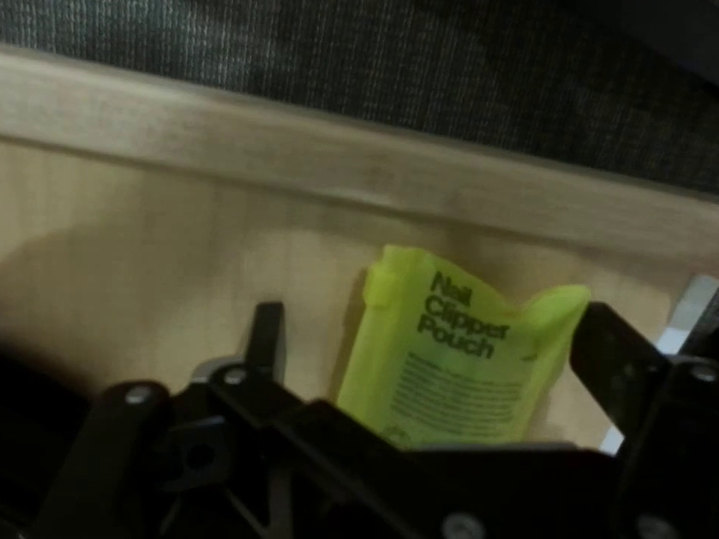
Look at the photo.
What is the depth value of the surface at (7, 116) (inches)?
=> Approx. 4.7 inches
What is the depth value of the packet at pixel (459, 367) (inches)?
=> Approx. 5.7 inches
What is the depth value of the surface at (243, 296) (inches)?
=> Approx. 5.8 inches
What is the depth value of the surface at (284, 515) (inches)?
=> Approx. 3.9 inches
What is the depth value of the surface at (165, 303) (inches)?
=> Approx. 5.8 inches
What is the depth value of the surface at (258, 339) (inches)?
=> Approx. 5.2 inches
